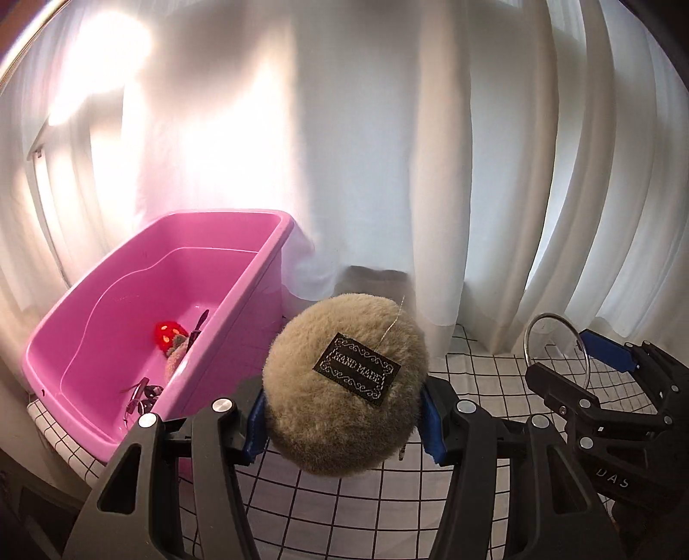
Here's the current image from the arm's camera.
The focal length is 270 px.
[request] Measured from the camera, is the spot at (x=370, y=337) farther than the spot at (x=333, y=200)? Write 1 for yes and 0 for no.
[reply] 0
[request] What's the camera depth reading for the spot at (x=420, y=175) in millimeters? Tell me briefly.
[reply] Somewhere near 288 mm.
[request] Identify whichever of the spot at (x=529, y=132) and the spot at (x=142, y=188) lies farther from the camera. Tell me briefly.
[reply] The spot at (x=142, y=188) lies farther out.
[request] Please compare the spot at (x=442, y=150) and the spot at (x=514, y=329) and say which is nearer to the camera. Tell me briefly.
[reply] The spot at (x=442, y=150) is nearer.
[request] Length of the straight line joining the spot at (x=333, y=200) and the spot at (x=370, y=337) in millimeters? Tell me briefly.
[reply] It comes to 297 mm.
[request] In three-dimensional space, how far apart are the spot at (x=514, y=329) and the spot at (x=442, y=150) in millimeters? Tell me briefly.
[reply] Straight line: 328 mm.
